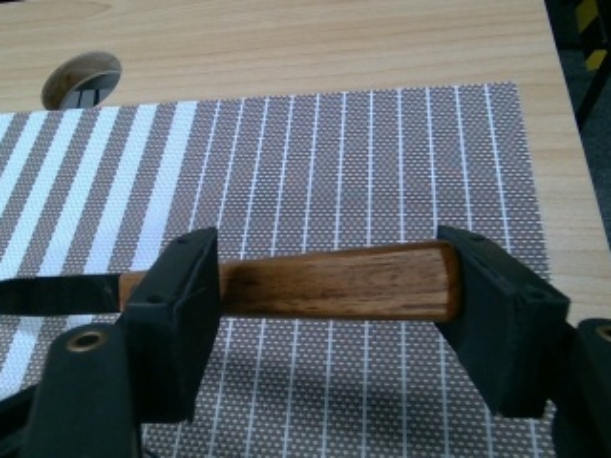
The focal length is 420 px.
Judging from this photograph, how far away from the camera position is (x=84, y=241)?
0.185 m

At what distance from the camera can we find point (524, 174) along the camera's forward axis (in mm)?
169

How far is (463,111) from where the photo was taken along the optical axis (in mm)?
187

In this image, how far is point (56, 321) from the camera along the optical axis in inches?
6.68

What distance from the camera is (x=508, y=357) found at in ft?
0.240

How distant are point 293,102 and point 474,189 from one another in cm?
9.5

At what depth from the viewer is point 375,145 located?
0.608ft

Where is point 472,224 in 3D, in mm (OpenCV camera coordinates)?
(65, -2, 163)

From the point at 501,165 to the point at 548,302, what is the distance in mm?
118

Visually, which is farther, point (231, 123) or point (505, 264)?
point (231, 123)

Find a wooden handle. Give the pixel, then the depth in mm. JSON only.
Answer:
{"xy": [338, 281], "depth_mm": 93}

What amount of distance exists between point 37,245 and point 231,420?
124mm

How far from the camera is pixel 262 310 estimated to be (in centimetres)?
10.0

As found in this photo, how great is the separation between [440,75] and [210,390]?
17.1 centimetres

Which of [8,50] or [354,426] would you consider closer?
[354,426]

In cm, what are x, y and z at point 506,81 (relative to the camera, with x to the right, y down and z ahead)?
(9.2, -6.8, 19.1)

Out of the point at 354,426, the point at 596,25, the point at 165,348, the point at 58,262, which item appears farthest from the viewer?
the point at 596,25

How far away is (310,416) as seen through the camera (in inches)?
5.50
